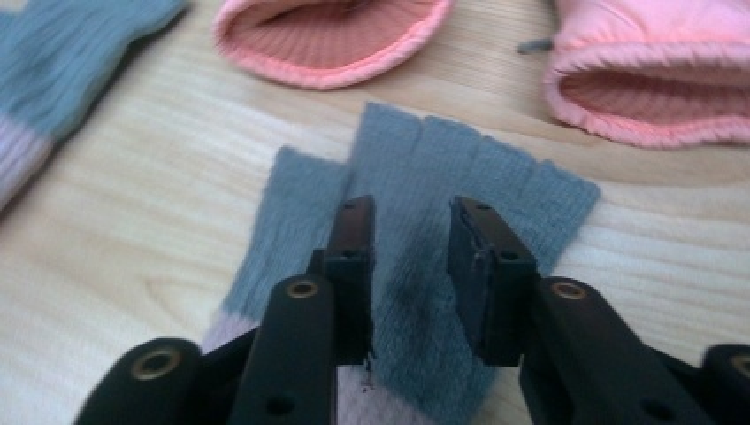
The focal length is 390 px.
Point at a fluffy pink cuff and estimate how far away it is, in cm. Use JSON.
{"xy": [319, 45], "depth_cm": 15.7}
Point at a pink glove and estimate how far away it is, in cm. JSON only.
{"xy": [618, 84], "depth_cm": 14.2}
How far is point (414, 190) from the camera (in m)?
0.136
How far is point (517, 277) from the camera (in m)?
0.071
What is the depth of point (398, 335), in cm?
10.5
